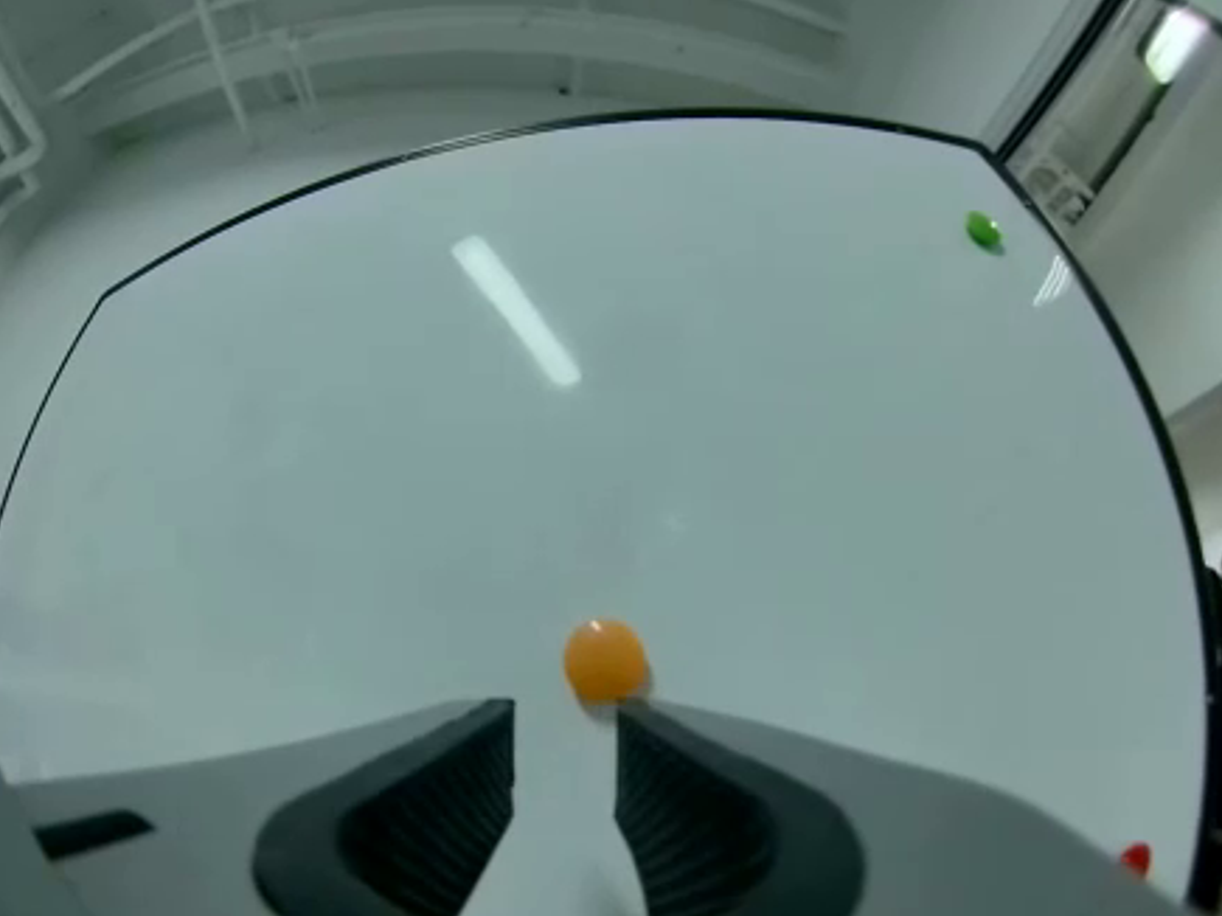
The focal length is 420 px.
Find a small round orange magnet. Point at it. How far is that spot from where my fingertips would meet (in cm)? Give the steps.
Where the fingertips would meet: pixel (536, 680), depth ~ 10.7 cm
Small round orange magnet: pixel (602, 664), depth ~ 14.8 cm
Ahead = object depth - fingertip depth = 14.8 - 10.7 = 4.1 cm
Right of the fingertips ~ 2.2 cm
Down from the fingertips ~ 1.4 cm
Straight-line distance = sqrt(ahead**2 + right**2 + down**2) = sqrt(4.1**2 + 2.2**2 + 1.4**2) = 4.9 cm
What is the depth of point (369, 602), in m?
0.17
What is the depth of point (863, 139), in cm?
25.4
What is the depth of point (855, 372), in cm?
17.7
